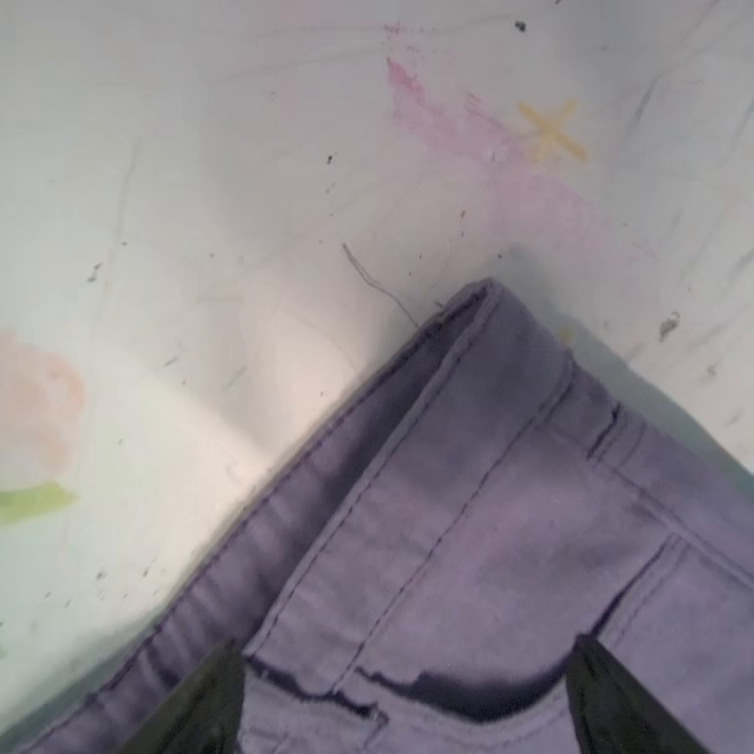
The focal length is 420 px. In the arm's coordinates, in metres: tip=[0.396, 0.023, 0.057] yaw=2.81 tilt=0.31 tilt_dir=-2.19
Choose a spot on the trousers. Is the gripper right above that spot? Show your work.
Trousers: pixel (488, 516)
Spot straight below the gripper: (391, 556)
Error right in the picture ≈ 0.031 m
Error up in the picture ≈ 0.011 m
Picture right, in the arm's axes = (cos(yaw), sin(yaw)) = (cos(2.81), sin(2.81)) = (-0.946, 0.326)
Picture up, in the arm's axes = (-sin(yaw), cos(yaw)) = (-0.326, -0.946)
Move = error right · picture right + error up · picture up = 0.031 · (-0.946, 0.326) + 0.011 · (-0.326, -0.946) = (-0.033, 0.000) m
Goal = tip + move = (0.396, 0.023) + (-0.033, 0.000) = (0.363, 0.023) m
Length of the move = √((-0.033)² + 0.000²) = 0.033 m
Lined up (within 0.02 m)? 0.033 ≥ 0.02, so no
